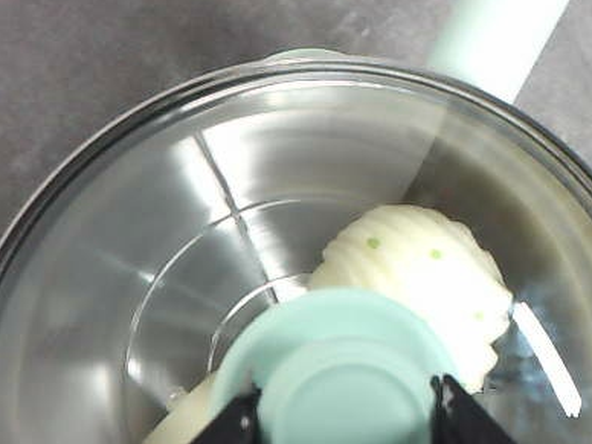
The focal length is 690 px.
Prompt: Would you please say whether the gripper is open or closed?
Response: The gripper is closed around the mint-green knob.

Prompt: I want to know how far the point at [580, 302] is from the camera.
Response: 16.0cm

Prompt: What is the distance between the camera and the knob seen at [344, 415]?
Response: 10.5cm

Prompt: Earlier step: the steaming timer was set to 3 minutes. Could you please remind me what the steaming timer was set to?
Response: 3 minutes

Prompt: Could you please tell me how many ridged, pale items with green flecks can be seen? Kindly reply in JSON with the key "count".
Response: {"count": 1}

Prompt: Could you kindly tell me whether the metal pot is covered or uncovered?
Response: The pot is covered by a clear lid.

